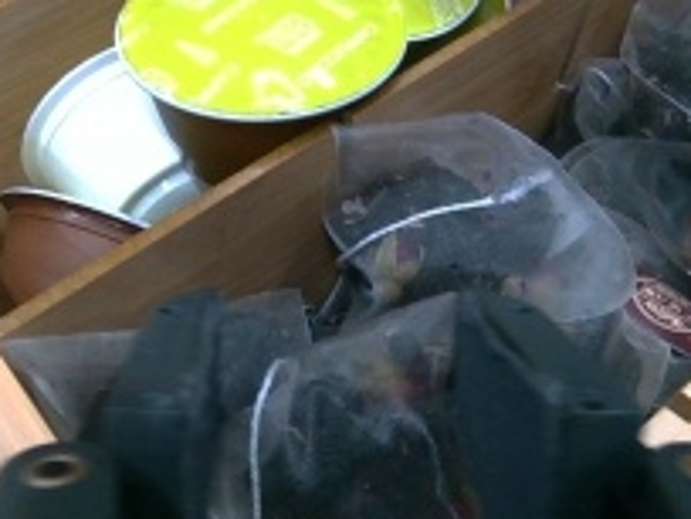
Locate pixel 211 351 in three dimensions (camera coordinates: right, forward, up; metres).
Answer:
(-0.016, 0.085, -0.011)

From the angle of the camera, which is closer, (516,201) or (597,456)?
(597,456)

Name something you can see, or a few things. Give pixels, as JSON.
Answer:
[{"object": "see-through tea bag", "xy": [353, 466]}]

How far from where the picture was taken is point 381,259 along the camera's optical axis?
0.443 ft

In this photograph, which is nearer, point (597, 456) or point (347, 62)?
point (597, 456)

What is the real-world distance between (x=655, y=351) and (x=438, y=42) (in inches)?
3.46

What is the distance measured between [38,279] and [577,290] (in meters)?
0.097

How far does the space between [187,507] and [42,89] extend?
122 millimetres

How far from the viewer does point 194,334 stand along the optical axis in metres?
0.086

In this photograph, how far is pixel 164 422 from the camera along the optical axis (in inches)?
2.70

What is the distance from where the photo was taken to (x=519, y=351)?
0.083 meters

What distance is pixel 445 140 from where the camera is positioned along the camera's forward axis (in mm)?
133

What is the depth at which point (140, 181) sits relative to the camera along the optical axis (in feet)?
0.508

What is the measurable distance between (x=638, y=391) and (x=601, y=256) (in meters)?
0.028

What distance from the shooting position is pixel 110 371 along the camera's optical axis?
108 millimetres

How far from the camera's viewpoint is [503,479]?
81mm

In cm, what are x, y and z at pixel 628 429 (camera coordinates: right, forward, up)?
(2.6, 7.1, -1.6)

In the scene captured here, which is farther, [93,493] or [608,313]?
[608,313]
